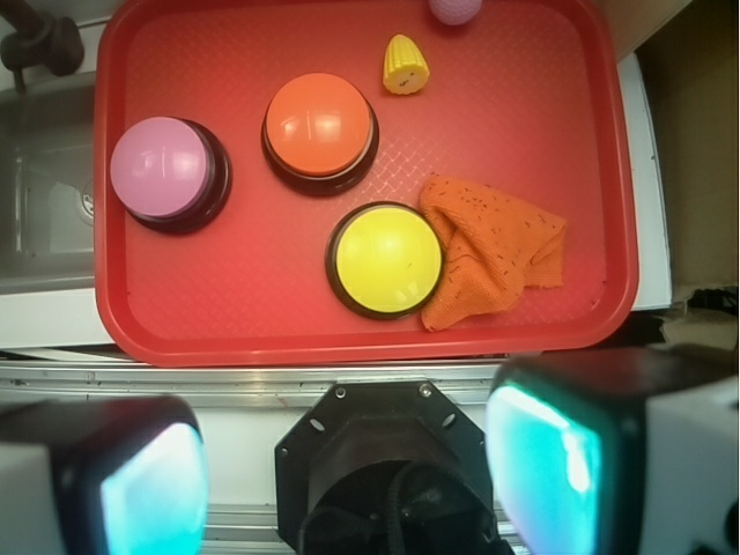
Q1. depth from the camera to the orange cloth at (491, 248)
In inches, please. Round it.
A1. Somewhere near 10 inches.

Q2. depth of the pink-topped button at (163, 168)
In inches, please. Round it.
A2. Somewhere near 10 inches.

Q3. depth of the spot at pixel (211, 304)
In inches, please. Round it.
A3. Somewhere near 11 inches.

